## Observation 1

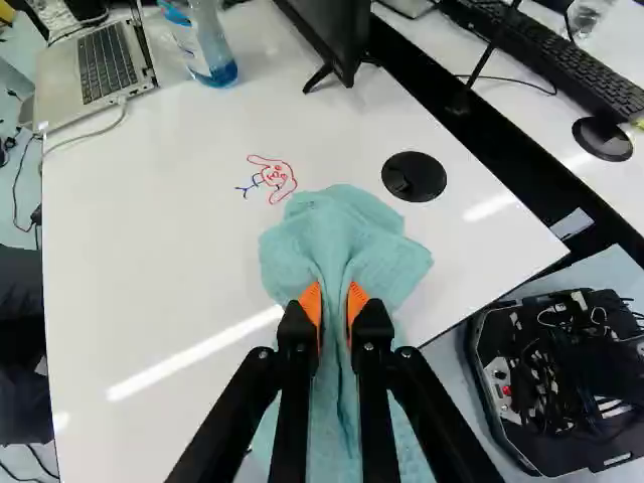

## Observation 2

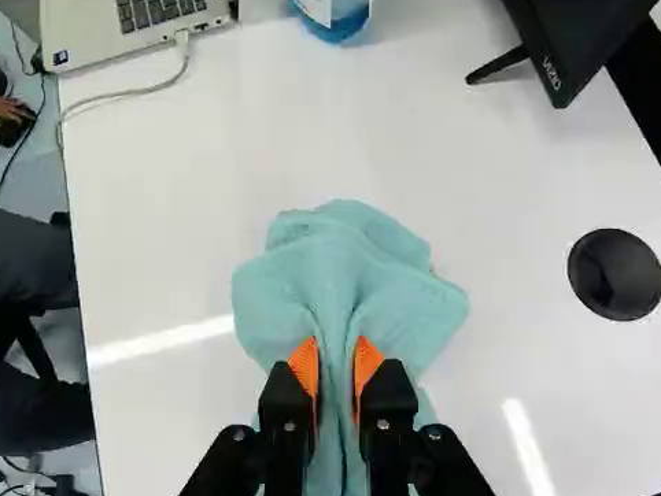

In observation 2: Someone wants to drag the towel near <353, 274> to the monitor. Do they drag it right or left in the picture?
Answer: right
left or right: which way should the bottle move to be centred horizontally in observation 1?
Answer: right
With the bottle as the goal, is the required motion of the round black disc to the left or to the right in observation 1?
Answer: left
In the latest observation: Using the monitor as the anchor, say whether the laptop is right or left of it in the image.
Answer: left
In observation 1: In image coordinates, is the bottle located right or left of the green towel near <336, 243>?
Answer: left
